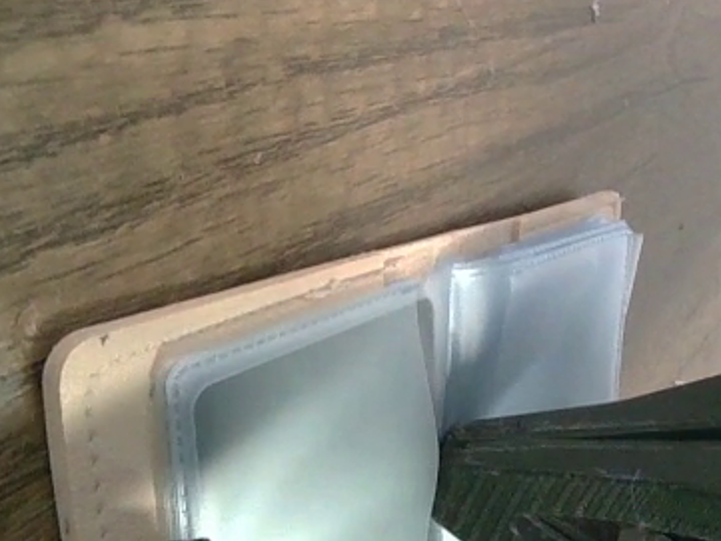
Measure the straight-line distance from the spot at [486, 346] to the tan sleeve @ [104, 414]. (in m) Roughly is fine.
0.08 m
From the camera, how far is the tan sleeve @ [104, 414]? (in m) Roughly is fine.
0.09 m
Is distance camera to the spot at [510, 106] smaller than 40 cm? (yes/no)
yes
